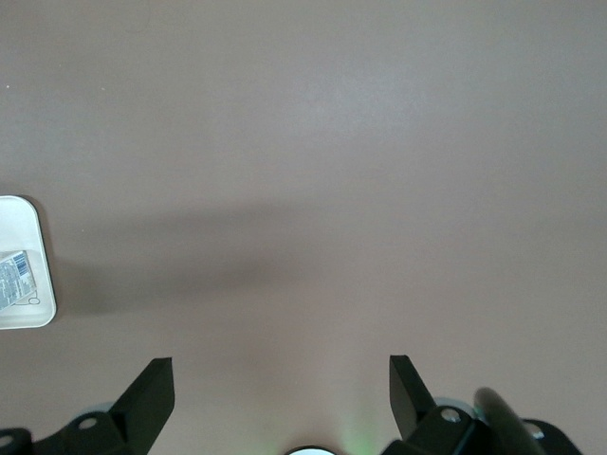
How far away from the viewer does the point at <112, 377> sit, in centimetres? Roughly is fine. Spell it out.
Sixty-four centimetres
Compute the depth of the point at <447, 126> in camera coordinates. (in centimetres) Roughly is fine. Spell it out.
Fifty-six centimetres
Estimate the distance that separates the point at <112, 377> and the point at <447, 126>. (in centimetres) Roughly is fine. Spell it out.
Seventy centimetres
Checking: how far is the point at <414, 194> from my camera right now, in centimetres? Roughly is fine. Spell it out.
Fifty-eight centimetres
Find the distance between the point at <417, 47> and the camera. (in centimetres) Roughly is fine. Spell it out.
Fifty-three centimetres
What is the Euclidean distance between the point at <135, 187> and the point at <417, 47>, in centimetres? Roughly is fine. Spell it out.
Forty-eight centimetres
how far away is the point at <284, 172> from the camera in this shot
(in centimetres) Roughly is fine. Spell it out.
Fifty-seven centimetres
